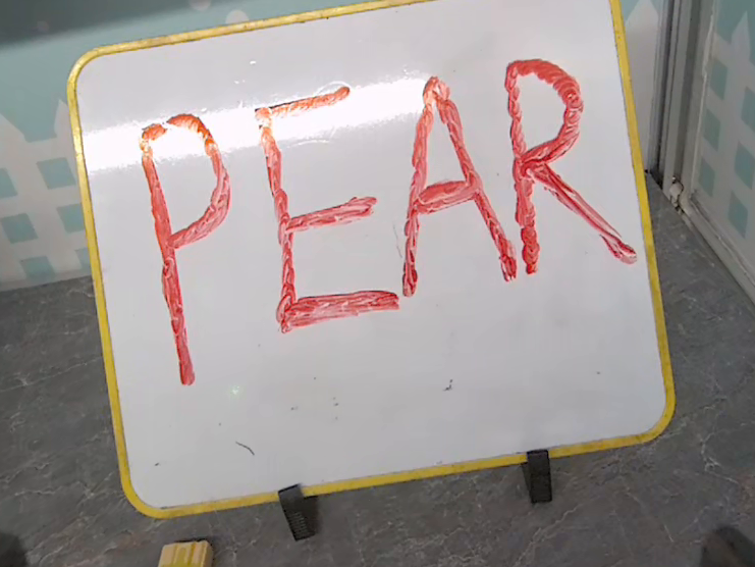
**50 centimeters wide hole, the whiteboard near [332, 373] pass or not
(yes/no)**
Yes.

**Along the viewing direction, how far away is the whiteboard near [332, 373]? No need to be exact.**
The estimated depth of the whiteboard near [332, 373] from the camera is 17 inches.

